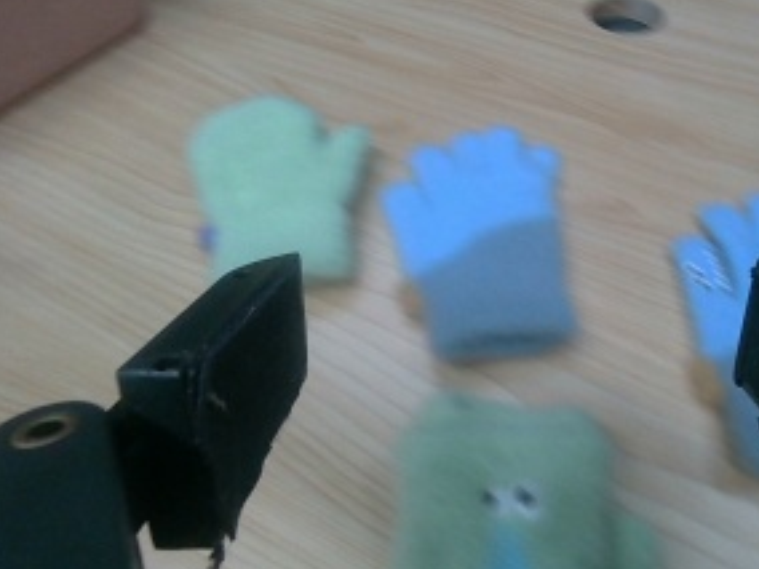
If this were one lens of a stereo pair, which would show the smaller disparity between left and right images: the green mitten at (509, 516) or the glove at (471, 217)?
The glove
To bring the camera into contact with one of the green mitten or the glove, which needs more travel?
The glove
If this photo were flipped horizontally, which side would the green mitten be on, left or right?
Left
